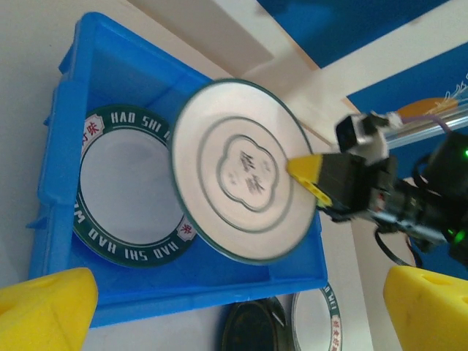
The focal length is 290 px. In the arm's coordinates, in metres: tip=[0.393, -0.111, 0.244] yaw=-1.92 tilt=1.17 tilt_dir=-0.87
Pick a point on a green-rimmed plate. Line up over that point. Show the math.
Green-rimmed plate: at (236, 137)
Going straight down, the gripper lands at: (27, 306)
Gap right in the picture ≈ 0.104 m
Gap up in the picture ≈ 0.153 m
Picture right, in the arm's axes = (cos(yaw), sin(yaw)) = (cos(-1.92), sin(-1.92)) = (-0.342, -0.940)
Picture up, in the arm's axes = (-sin(yaw), cos(yaw)) = (0.940, -0.342)
Move = gap right × picture right + gap up × picture up = 0.104 × (-0.342, -0.940) + 0.153 × (0.940, -0.342) = (0.108, -0.150) m
Target = tip + move = (0.393, -0.111) + (0.108, -0.150) = (0.501, -0.261) m
Distance to move = √(0.108² + (-0.150)²) = 0.185 m
Already lined up (within 0.02 m)? 0.185 ≥ 0.02, so no
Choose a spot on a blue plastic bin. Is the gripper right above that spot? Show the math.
Blue plastic bin: at (110, 66)
Going straight down, the gripper lands at: (27, 306)
Gap right in the picture ≈ -0.007 m, ignoring height (the point only appears right of the landing spot because of the viewpoint)
Gap up in the picture ≈ 0.212 m
Picture right, in the arm's axes = (cos(yaw), sin(yaw)) = (cos(-1.92), sin(-1.92)) = (-0.342, -0.940)
Picture up, in the arm's axes = (-sin(yaw), cos(yaw)) = (0.940, -0.342)
Move = gap right × picture right + gap up × picture up = -0.007 × (-0.342, -0.940) + 0.212 × (0.940, -0.342) = (0.202, -0.066) m
Target = tip + move = (0.393, -0.111) + (0.202, -0.066) = (0.595, -0.177) m
Distance to move = √(0.202² + (-0.066)²) = 0.213 m
Lined up (within 0.02 m)? 0.213 ≥ 0.02, so no
